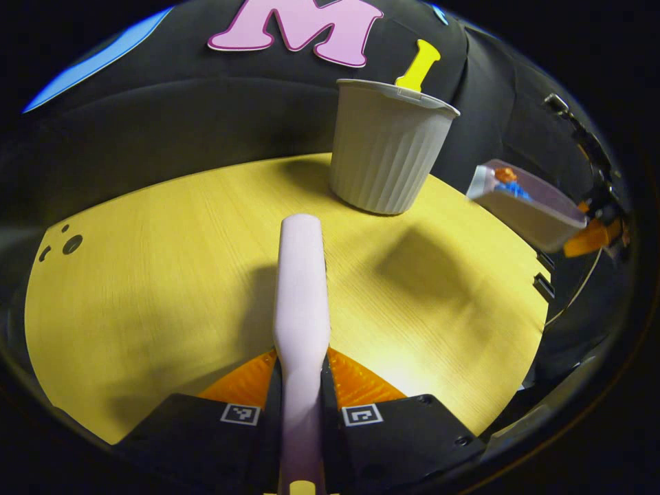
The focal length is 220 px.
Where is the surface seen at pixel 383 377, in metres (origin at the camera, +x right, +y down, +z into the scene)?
(0.058, 0.143, 0.176)

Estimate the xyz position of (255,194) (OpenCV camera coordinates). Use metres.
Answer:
(-0.120, -0.099, 0.335)

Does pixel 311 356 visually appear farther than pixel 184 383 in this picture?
No

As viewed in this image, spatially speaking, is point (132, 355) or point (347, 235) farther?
point (347, 235)

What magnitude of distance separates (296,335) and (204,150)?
38.7 cm

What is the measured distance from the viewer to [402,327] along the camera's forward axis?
8.72 inches

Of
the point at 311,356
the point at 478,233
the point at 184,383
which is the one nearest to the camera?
the point at 311,356

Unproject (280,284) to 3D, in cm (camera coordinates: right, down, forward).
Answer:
(-3.0, 2.6, 13.2)

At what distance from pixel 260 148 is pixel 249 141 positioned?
0.032 m

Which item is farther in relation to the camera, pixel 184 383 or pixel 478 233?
pixel 478 233

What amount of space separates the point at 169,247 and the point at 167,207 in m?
0.104

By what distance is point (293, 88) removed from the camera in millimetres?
298

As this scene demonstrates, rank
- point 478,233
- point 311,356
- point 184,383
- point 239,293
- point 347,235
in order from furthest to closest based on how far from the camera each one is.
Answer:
1. point 478,233
2. point 347,235
3. point 239,293
4. point 184,383
5. point 311,356

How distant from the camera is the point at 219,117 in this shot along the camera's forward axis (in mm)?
276

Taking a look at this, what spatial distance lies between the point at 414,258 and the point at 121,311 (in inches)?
15.25

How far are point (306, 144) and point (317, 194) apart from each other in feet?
0.584

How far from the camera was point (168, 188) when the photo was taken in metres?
0.307

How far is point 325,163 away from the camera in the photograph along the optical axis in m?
0.476

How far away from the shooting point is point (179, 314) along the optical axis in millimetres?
171

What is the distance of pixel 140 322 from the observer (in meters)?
0.149

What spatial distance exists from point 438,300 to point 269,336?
216mm

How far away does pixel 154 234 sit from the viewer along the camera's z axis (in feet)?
0.757

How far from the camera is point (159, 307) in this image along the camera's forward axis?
168 mm
